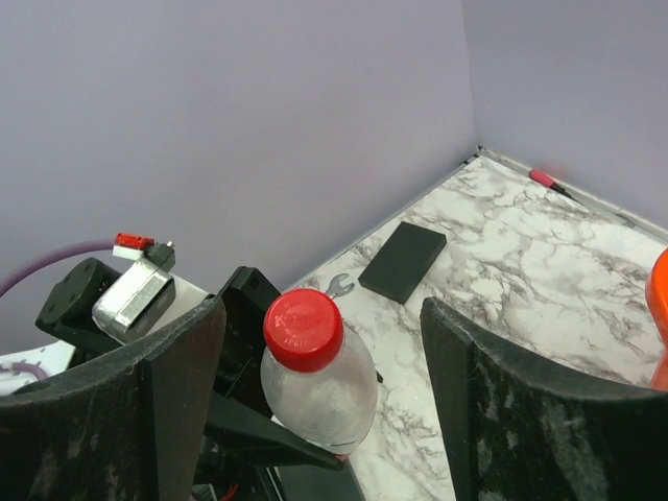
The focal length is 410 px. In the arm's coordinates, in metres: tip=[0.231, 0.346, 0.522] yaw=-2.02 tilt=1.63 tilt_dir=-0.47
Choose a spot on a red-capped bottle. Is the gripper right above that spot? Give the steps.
Red-capped bottle: pixel (318, 370)
Where the gripper would land: (341, 342)
Error right in the image: about -0.013 m
Error up in the image: about -0.005 m
Image right, in the arm's axes = (cos(yaw), sin(yaw)) = (cos(-2.02), sin(-2.02)) = (-0.434, -0.901)
Image up, in the arm's axes = (-sin(yaw), cos(yaw)) = (0.901, -0.434)
Move = error right * image right + error up * image up = -0.013 * (-0.434, -0.901) + (-0.005) * (0.901, -0.434) = (0.001, 0.014) m
New position = tip + move = (0.231, 0.346) + (0.001, 0.014) = (0.232, 0.360) m
Length of the move = sqrt(0.001^2 + 0.014^2) = 0.014 m
Lined up (within 0.02 m)? 0.014 < 0.02, so yes
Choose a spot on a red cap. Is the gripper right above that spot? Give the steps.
Red cap: pixel (303, 320)
Where the gripper would land: (341, 342)
Error right in the image: about -0.014 m
Error up in the image: about 0.008 m
Image right, in the arm's axes = (cos(yaw), sin(yaw)) = (cos(-2.02), sin(-2.02)) = (-0.434, -0.901)
Image up, in the arm's axes = (-sin(yaw), cos(yaw)) = (0.901, -0.434)
Move = error right * image right + error up * image up = -0.014 * (-0.434, -0.901) + 0.008 * (0.901, -0.434) = (0.013, 0.009) m
New position = tip + move = (0.231, 0.346) + (0.013, 0.009) = (0.244, 0.355) m
Length of the move = sqrt(0.013^2 + 0.009^2) = 0.016 m
Lined up (within 0.02 m)? 0.016 < 0.02, so yes
